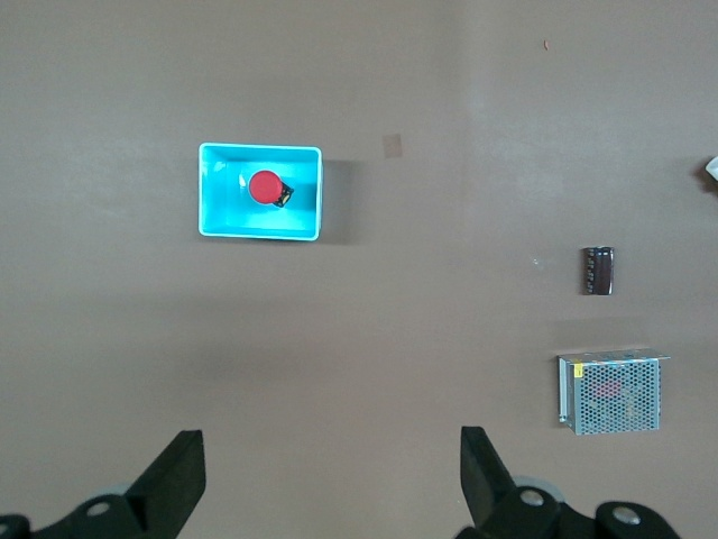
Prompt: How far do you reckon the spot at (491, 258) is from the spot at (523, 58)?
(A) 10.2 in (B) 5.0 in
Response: (A)

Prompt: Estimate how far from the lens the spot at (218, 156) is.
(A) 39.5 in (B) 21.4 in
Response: (B)

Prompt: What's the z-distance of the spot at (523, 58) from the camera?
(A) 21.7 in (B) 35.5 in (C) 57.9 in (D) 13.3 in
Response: (A)

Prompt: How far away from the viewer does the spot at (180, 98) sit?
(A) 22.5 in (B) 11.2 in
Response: (A)

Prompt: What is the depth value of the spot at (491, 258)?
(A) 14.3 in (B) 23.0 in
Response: (B)

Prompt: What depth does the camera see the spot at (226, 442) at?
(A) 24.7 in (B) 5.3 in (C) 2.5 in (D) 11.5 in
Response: (A)

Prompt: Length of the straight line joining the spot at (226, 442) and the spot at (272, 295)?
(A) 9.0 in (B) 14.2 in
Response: (A)

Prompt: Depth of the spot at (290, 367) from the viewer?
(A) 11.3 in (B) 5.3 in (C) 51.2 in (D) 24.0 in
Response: (D)

